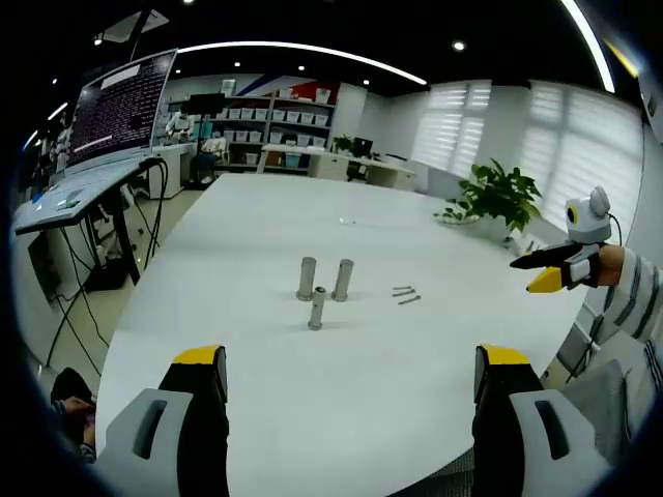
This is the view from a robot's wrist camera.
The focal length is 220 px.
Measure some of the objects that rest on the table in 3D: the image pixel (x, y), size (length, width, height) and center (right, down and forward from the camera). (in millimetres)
metal cylinder: [319, 295]; [30, 15, 38]; [-18, 74, 263] mm

